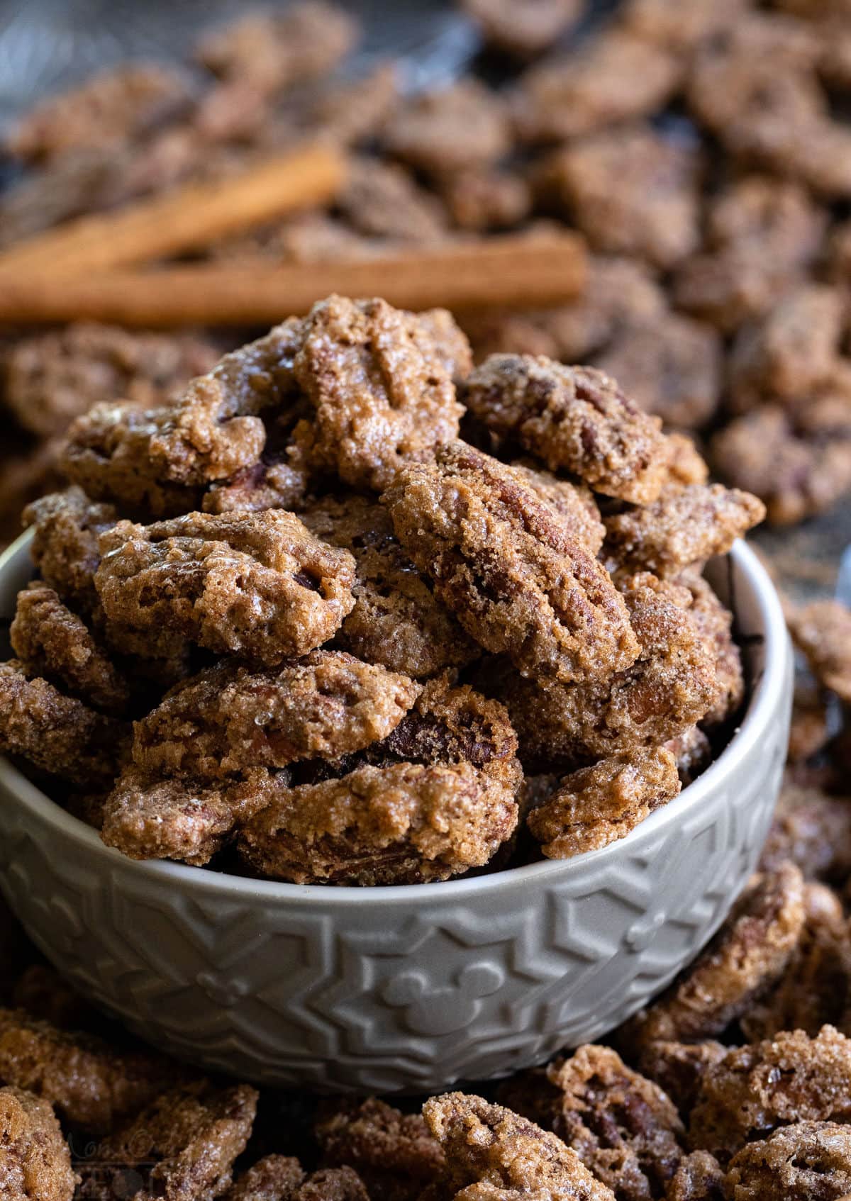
In the real world, how long is the candied pecan seen at (271, 716)? I need it in mm. 35 millimetres.
Estimate depth: the candied pecan seen at (271, 716). I need it in mm. 244 millimetres.
